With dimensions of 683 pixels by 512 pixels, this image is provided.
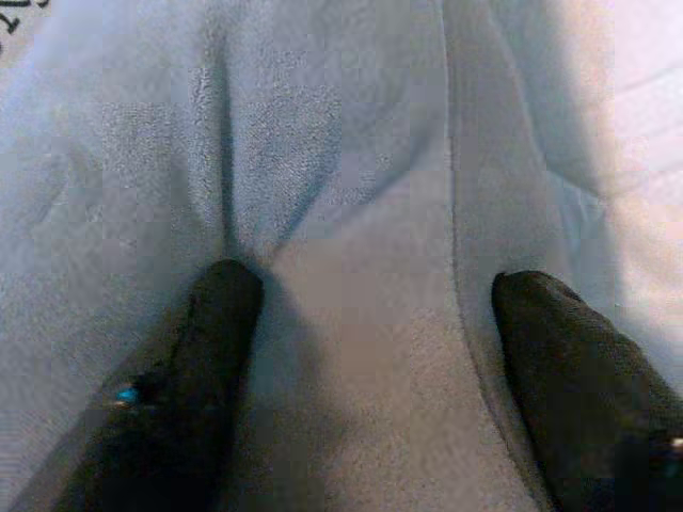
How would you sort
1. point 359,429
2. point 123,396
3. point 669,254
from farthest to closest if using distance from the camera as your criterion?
point 669,254
point 359,429
point 123,396

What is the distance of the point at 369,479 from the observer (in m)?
0.076

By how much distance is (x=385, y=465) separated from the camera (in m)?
0.077

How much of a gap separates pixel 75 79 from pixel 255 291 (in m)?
0.066

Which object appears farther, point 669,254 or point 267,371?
point 669,254

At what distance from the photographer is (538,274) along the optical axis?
0.092 metres

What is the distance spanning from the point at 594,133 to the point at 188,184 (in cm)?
14.8

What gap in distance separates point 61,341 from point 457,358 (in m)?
0.075

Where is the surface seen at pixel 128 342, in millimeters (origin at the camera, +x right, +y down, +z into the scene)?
(-42, 18, 86)

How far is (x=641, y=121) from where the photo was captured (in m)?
0.151

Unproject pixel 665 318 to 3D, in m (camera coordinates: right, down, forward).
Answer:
(0.095, 0.018, 0.126)

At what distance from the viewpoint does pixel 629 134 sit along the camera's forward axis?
0.153 meters

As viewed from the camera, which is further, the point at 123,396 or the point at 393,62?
the point at 393,62

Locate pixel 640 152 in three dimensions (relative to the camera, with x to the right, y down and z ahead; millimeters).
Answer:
(103, -35, 148)

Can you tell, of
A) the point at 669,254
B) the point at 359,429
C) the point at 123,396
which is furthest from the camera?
the point at 669,254

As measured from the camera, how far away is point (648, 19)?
0.524 ft

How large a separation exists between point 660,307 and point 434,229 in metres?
0.083

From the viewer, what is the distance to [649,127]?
0.149m

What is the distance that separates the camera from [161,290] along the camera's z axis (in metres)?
0.094

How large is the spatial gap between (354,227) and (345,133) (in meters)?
0.022

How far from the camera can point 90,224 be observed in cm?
9.0

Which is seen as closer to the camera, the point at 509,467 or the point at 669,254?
the point at 509,467

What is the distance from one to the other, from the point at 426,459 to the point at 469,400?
1.3cm
